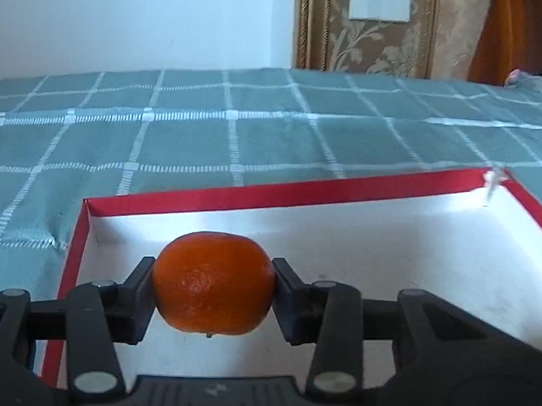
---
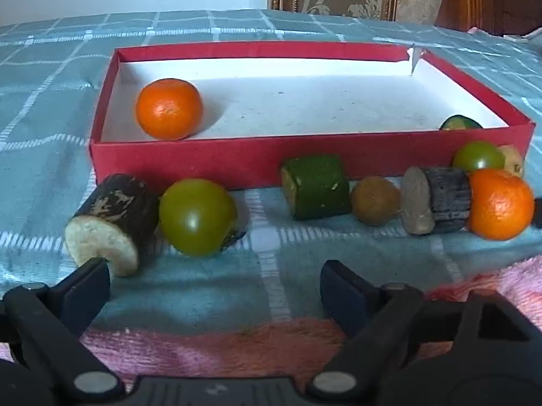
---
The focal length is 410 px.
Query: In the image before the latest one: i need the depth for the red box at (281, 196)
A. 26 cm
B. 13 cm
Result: A
